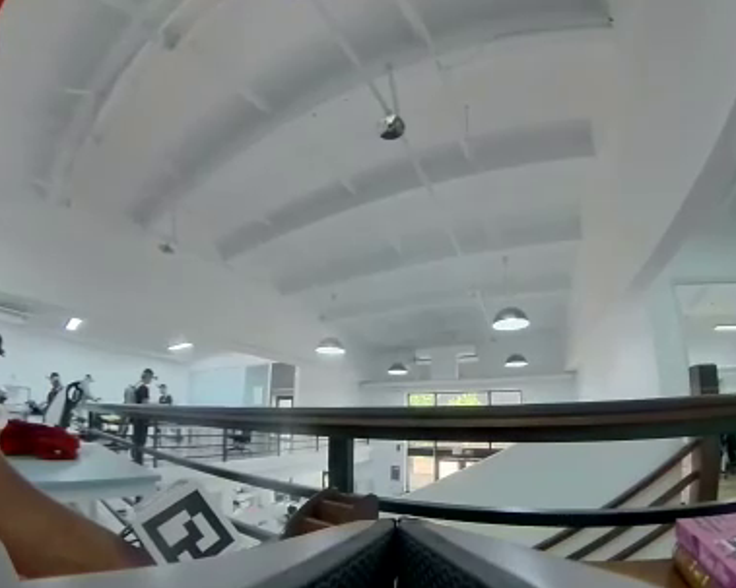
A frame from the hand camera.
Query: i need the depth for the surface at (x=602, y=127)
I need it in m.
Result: 2.37 m.
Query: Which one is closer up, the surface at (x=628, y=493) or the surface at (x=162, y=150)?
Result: The surface at (x=628, y=493).
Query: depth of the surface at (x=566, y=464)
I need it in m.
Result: 1.44 m.
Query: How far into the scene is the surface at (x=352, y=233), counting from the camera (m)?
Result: 4.40 m.
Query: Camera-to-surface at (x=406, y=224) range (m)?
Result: 4.17 m.
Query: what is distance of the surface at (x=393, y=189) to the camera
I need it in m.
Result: 3.60 m.
